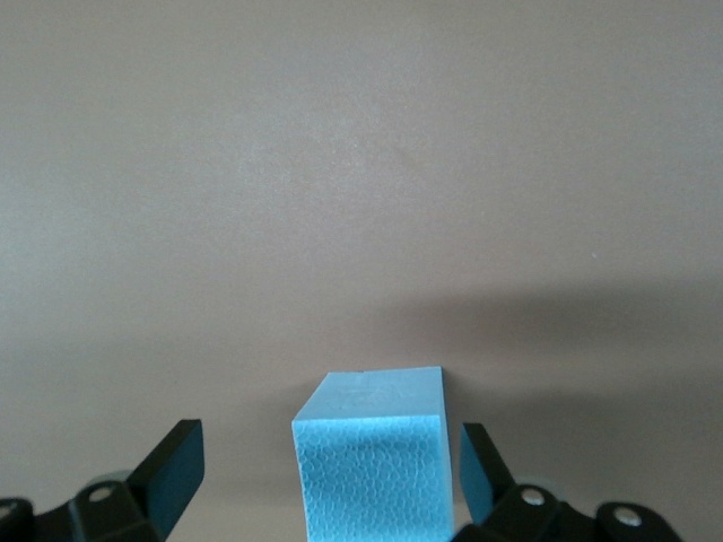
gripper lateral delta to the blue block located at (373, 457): 0.014 meters to the right
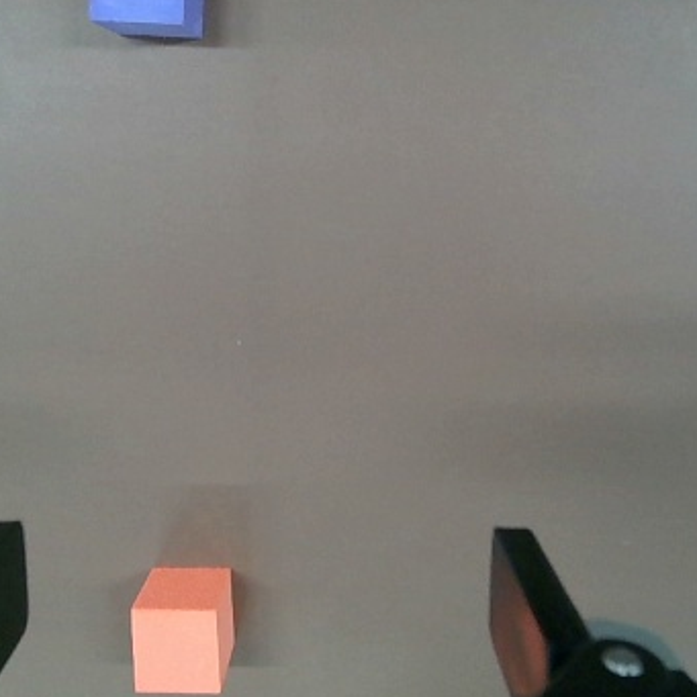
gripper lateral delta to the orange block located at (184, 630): 0.078 meters to the left
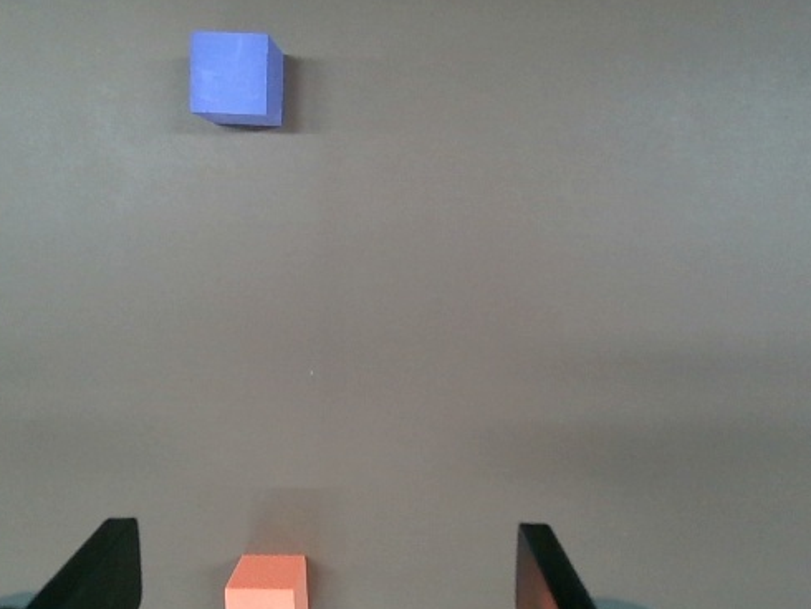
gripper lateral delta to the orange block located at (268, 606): 0.078 meters to the left
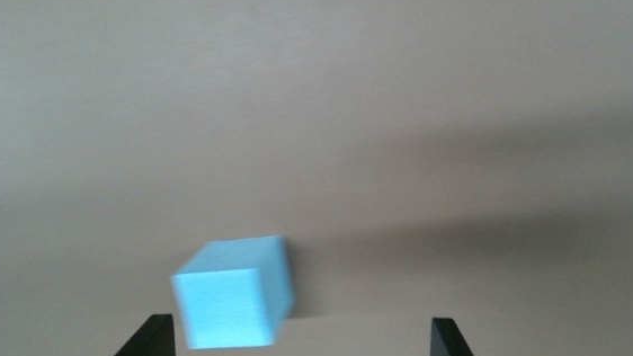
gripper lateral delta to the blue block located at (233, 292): 0.056 meters to the left
